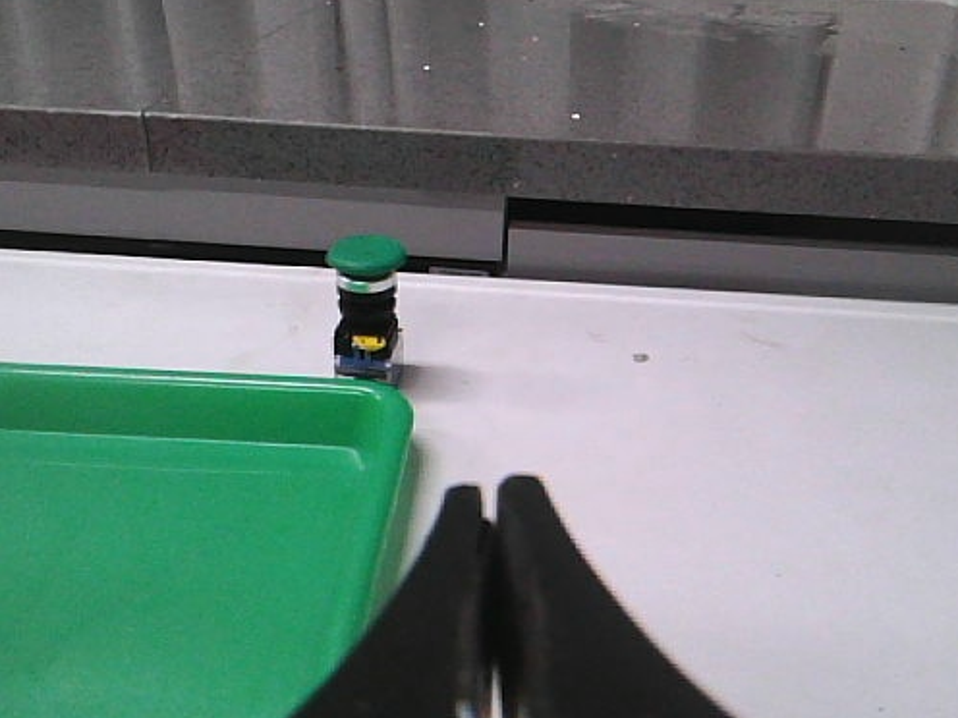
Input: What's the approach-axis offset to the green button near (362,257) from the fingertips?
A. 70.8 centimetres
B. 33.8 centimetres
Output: B.
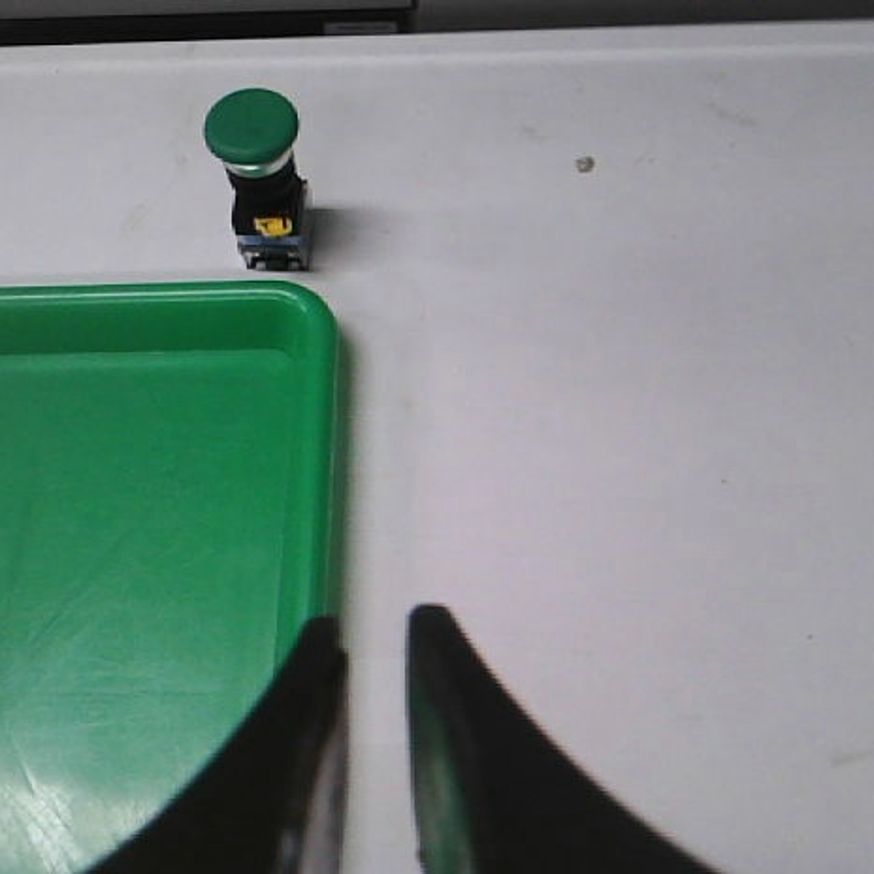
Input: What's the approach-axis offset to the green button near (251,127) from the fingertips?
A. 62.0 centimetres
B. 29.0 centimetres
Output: B.
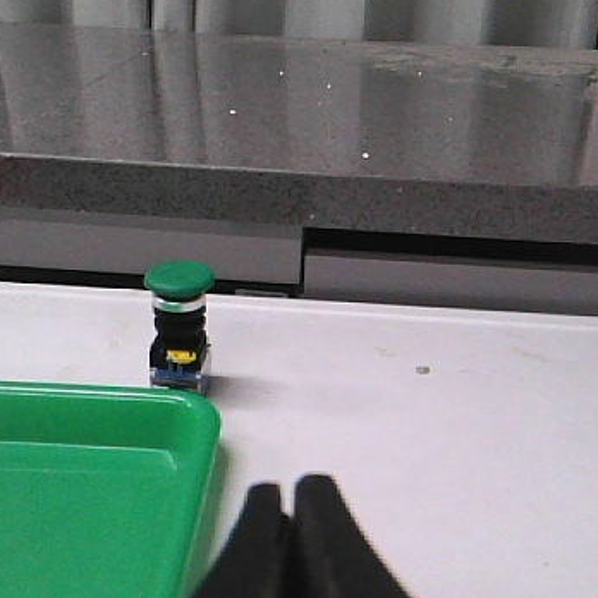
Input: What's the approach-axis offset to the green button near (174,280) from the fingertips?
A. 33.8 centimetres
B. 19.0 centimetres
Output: A.
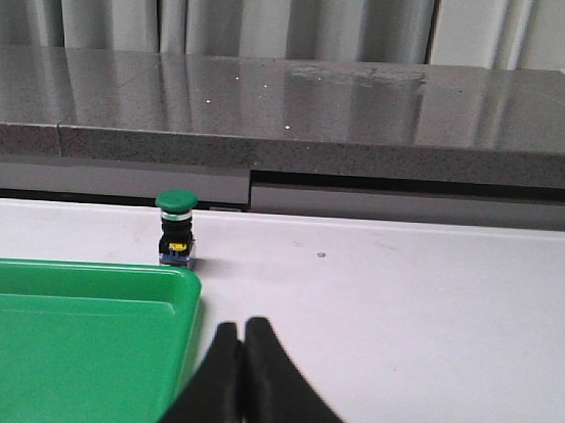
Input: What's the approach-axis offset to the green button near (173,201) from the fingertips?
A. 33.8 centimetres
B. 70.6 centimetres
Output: A.
